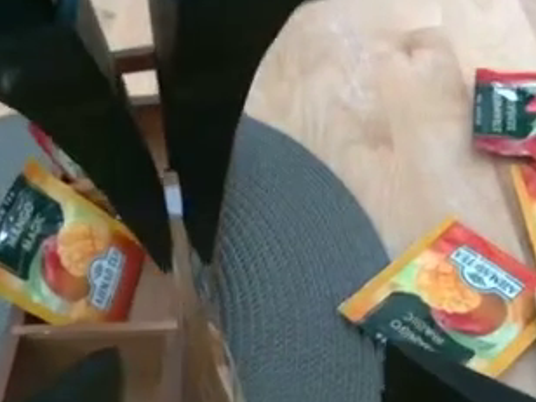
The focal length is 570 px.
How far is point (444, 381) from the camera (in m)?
0.085
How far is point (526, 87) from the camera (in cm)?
30.5
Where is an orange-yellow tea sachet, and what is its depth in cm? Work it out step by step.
Pixel: (448, 303)
Opposite edges: (392, 263), (522, 350)
Size in pixels = √((522 − 392)² + (350 − 263)²) = 156 px
Physical size ≈ 6.4 cm
Depth = focal length × physical size ÷ size in pixels = 570 × 6.4 ÷ 156 = 23.4 cm
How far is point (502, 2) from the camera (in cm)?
35.8
